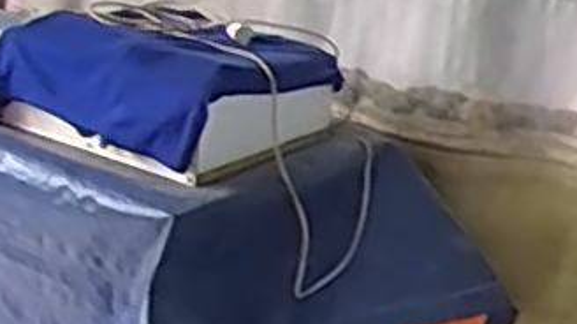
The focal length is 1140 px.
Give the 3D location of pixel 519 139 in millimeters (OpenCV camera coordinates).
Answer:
(441, -42, 2167)

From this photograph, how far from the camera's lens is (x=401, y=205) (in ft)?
6.359

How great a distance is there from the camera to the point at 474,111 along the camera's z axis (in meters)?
2.152

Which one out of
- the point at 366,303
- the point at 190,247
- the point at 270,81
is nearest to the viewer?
the point at 190,247

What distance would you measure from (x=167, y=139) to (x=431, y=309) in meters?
0.635

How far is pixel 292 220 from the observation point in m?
1.698

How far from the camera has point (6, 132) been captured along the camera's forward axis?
181.1cm

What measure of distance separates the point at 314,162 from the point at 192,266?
40.0 cm

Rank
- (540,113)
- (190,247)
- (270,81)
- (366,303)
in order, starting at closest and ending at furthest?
1. (190,247)
2. (270,81)
3. (366,303)
4. (540,113)

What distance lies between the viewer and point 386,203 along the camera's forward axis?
1924mm

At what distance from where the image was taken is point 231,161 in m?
1.742

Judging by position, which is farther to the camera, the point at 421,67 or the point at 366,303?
the point at 421,67

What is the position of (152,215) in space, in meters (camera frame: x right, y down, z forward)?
(-0.187, 0.074, 1.562)

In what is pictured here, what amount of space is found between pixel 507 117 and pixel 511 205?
0.179m

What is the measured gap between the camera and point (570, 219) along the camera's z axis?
2.177m

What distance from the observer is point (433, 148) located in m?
2.191

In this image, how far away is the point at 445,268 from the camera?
6.588 ft

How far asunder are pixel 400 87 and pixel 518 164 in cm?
27.1

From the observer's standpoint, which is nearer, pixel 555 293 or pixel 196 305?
pixel 196 305

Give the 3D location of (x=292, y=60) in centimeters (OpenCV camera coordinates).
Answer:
(0.7, -16.6, 186.8)

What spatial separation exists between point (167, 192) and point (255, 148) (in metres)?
0.219

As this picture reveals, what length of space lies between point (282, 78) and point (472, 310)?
59.5 cm

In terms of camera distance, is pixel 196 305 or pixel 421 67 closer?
pixel 196 305
